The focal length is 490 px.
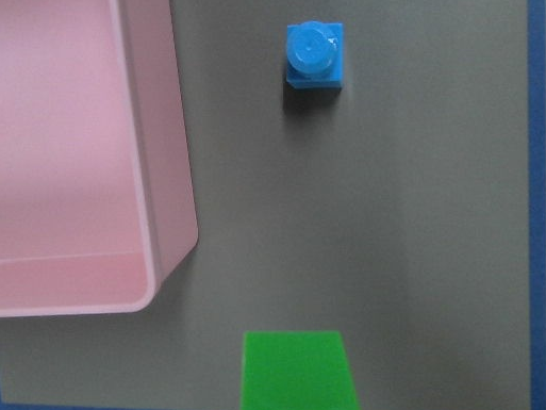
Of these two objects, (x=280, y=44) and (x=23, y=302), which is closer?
(x=23, y=302)

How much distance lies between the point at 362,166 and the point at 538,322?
14.4cm

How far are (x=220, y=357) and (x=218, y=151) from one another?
144mm

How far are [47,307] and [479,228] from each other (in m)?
0.254

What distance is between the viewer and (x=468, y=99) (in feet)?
0.987

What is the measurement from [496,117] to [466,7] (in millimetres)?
67

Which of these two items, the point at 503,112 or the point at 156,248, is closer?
the point at 156,248

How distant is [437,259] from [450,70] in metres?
0.116

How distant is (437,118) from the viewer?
0.305 meters

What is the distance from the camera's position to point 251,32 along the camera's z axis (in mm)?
316

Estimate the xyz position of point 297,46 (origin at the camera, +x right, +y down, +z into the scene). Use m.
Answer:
(0.013, -0.083, 0.257)

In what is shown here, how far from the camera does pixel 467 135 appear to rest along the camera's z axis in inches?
11.94

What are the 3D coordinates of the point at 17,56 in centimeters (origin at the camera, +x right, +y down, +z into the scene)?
(-18.2, -10.6, 34.4)

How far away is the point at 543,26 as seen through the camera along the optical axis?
28.9 cm

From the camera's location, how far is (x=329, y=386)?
0.456ft

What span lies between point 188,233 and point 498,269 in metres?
0.194

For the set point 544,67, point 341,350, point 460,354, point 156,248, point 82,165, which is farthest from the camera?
point 82,165

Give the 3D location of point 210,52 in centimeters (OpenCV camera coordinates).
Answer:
(-4.1, -10.0, 32.2)

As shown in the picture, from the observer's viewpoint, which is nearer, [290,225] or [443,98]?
[443,98]

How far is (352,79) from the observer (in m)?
0.310

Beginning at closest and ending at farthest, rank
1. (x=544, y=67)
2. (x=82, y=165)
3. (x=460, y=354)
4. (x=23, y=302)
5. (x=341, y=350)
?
(x=341, y=350) → (x=23, y=302) → (x=544, y=67) → (x=460, y=354) → (x=82, y=165)

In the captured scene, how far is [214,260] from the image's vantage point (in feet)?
1.111

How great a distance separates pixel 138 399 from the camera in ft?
1.184
